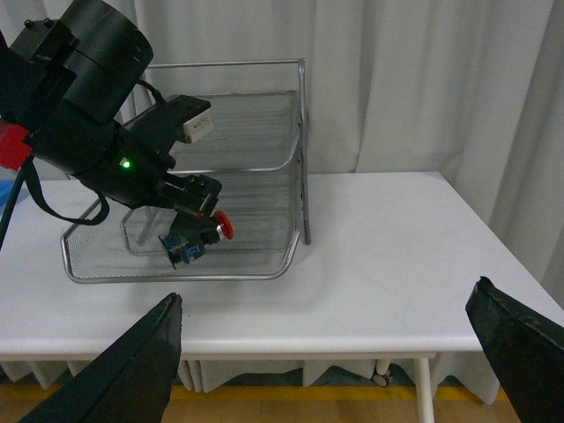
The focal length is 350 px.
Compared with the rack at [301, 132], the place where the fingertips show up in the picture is lower.
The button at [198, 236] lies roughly 28.2 cm from the fingertips.
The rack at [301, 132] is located 40.9 cm from the end effector's fingertips.
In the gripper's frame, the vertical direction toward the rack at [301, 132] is down.
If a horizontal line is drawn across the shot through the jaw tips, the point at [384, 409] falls below it.
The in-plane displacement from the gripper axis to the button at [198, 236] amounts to 9.6 cm to the left and 13.2 cm down.
